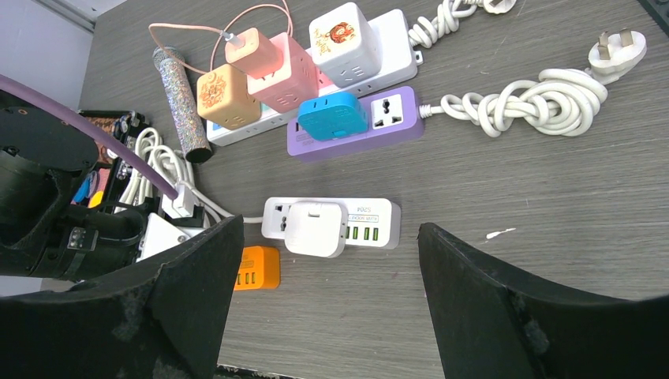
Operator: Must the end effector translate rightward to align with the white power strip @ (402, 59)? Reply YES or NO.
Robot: YES
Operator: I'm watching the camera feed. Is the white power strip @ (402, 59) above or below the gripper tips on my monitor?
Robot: above
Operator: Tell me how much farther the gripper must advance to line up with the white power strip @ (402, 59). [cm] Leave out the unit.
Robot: 26.0
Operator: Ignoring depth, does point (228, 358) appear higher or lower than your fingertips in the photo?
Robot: lower
